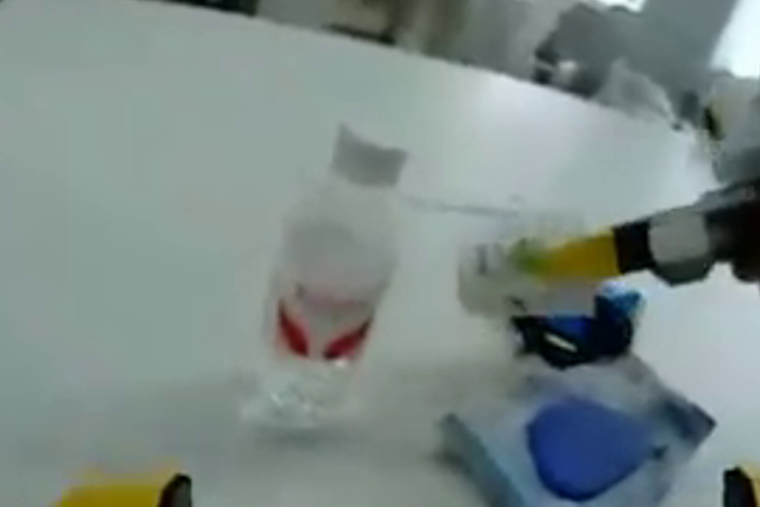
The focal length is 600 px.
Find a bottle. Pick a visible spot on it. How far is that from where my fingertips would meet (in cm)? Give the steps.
Where the fingertips would meet: pixel (422, 458), depth: about 12.4 cm
Bottle: pixel (336, 257), depth: about 26.4 cm
Ahead = object depth - fingertip depth = 26.4 - 12.4 = 14.0 cm
Right of the fingertips: about -4.1 cm
Down from the fingertips: about -3.7 cm
Distance = sqrt(ahead^2 + right^2 + down^2) = sqrt(14.0^2 + (-4.1)^2 + (-3.7)^2) = 15.0 cm
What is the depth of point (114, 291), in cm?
35.4
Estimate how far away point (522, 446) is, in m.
0.363
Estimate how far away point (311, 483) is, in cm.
29.5
